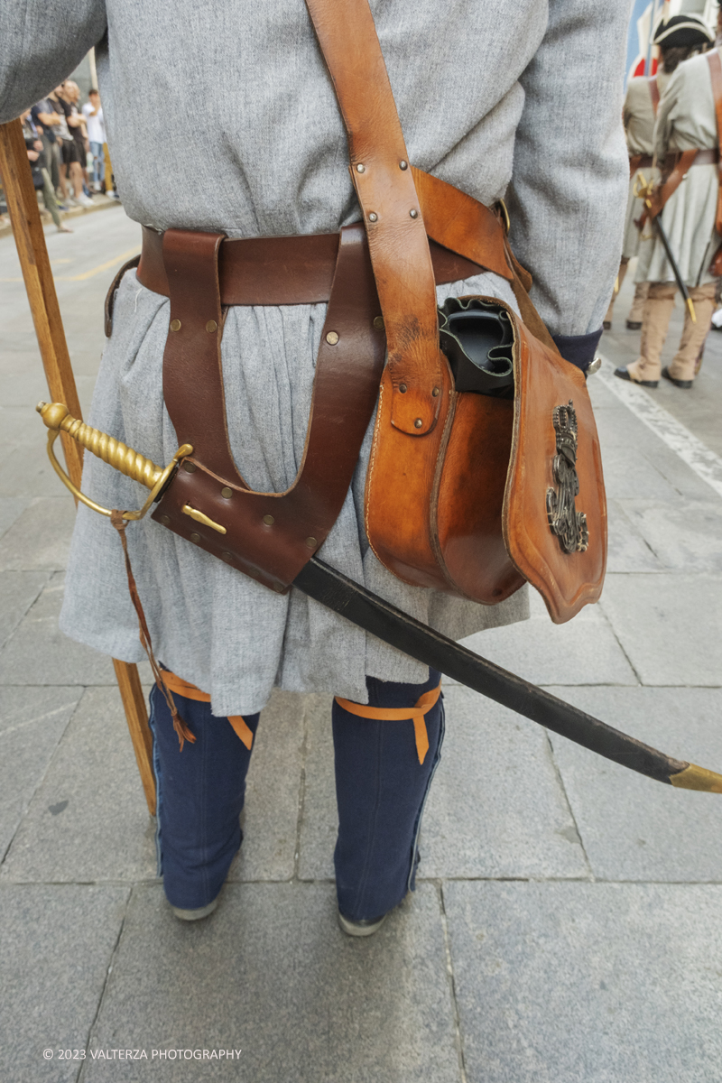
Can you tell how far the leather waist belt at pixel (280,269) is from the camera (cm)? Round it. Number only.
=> 86
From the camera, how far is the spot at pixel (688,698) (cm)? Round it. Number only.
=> 175
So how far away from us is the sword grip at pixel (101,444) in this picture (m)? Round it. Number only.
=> 0.93
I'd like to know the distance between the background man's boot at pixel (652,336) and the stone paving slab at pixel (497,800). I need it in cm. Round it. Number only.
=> 272
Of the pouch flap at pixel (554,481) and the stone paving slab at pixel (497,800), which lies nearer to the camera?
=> pouch flap
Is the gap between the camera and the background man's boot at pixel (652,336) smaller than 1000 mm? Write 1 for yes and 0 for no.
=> 0
